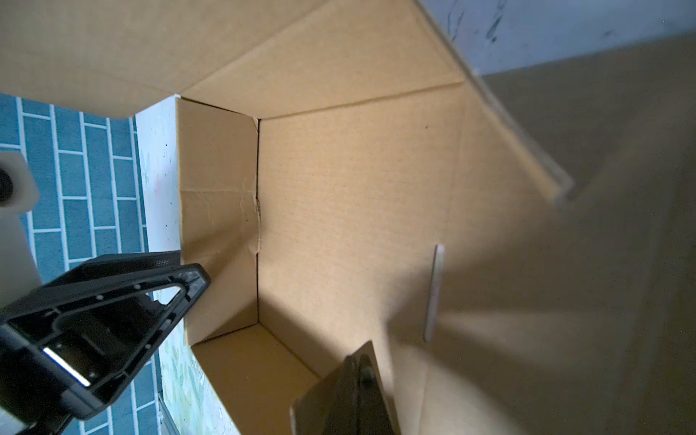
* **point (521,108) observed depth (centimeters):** 7.6
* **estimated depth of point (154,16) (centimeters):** 6.5
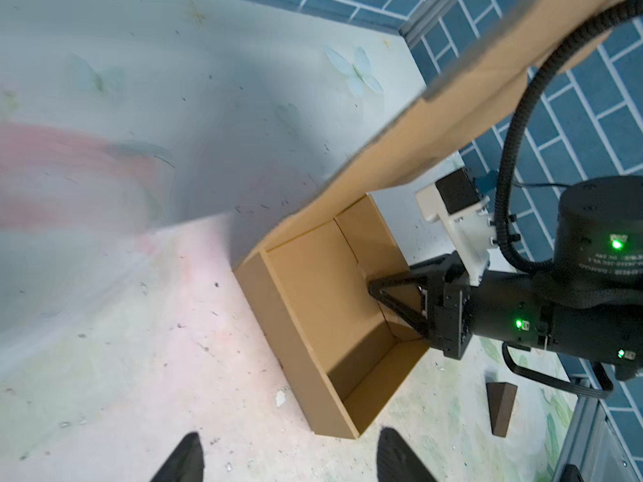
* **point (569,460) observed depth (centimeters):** 51.7
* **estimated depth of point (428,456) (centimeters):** 34.0
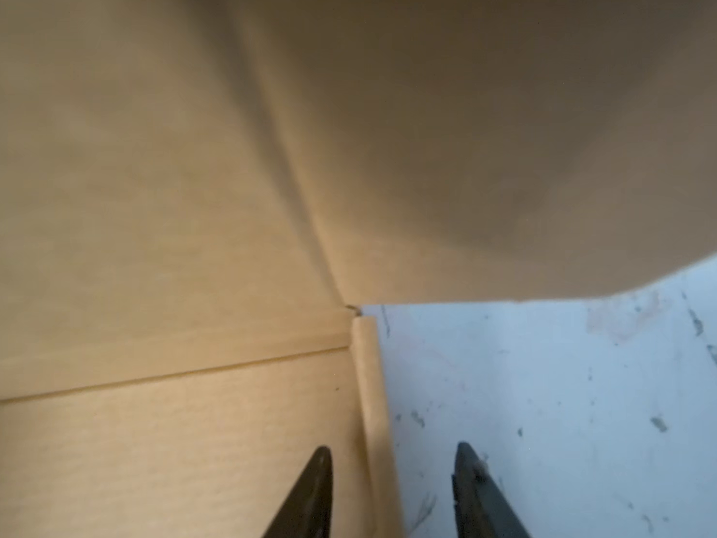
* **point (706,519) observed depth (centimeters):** 9.5
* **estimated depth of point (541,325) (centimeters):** 11.7
